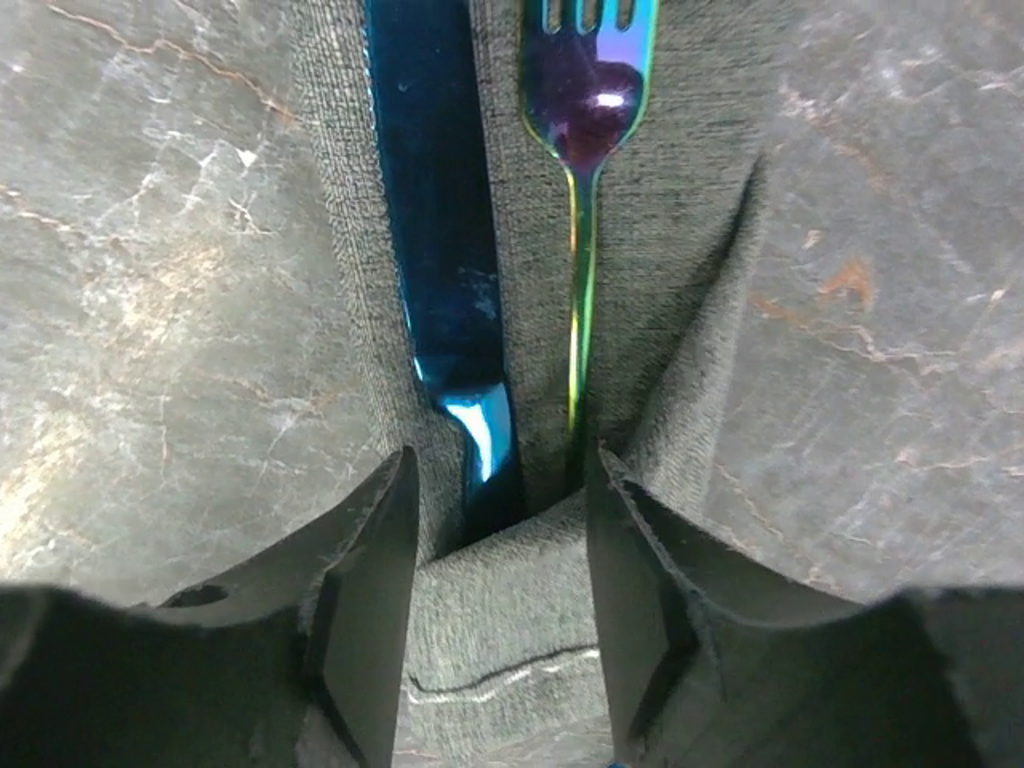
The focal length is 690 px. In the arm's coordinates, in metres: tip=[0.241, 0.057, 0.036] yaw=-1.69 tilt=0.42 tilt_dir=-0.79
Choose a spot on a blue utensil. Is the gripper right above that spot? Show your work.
Blue utensil: at (421, 60)
Spot straight below the gripper: (494, 443)
Error right in the image ≈ -0.011 m
Error up in the image ≈ 0.079 m
Image right, in the arm's axes = (cos(yaw), sin(yaw)) = (cos(-1.69), sin(-1.69)) = (-0.119, -0.993)
Image up, in the arm's axes = (-sin(yaw), cos(yaw)) = (0.993, -0.119)
Move = error right × image right + error up × image up = -0.011 × (-0.119, -0.993) + 0.079 × (0.993, -0.119) = (0.080, 0.002) m
Goal = tip + move = (0.241, 0.057) + (0.080, 0.002) = (0.321, 0.059) m
Distance to move = √(0.080² + 0.002²) = 0.080 m
Lined up (within 0.02 m)? 0.080 ≥ 0.02, so no
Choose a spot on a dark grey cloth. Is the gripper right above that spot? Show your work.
Dark grey cloth: at (501, 664)
Spot straight below the gripper: (494, 443)
Error right in the image ≈ 0.000 m
Error up in the image ≈ -0.075 m
Image right, in the arm's axes = (cos(yaw), sin(yaw)) = (cos(-1.69), sin(-1.69)) = (-0.119, -0.993)
Image up, in the arm's axes = (-sin(yaw), cos(yaw)) = (0.993, -0.119)
Move = error right × image right + error up × image up = 0.000 × (-0.119, -0.993) + (-0.075) × (0.993, -0.119) = (-0.074, 0.009) m
Goal = tip + move = (0.241, 0.057) + (-0.074, 0.009) = (0.167, 0.066) m
Distance to move = √((-0.074)² + 0.009²) = 0.075 m
Lined up (within 0.02 m)? 0.075 ≥ 0.02, so no
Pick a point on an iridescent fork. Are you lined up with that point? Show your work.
Iridescent fork: at (581, 55)
Spot straight below the gripper: (494, 443)
Error right in the image ≈ 0.016 m
Error up in the image ≈ 0.079 m
Image right, in the arm's axes = (cos(yaw), sin(yaw)) = (cos(-1.69), sin(-1.69)) = (-0.119, -0.993)
Image up, in the arm's axes = (-sin(yaw), cos(yaw)) = (0.993, -0.119)
Move = error right × image right + error up × image up = 0.016 × (-0.119, -0.993) + 0.079 × (0.993, -0.119) = (0.077, -0.025) m
Goal = tip + move = (0.241, 0.057) + (0.077, -0.025) = (0.318, 0.032) m
Distance to move = √(0.077² + (-0.025)²) = 0.081 m
Lined up (within 0.02 m)? 0.081 ≥ 0.02, so no
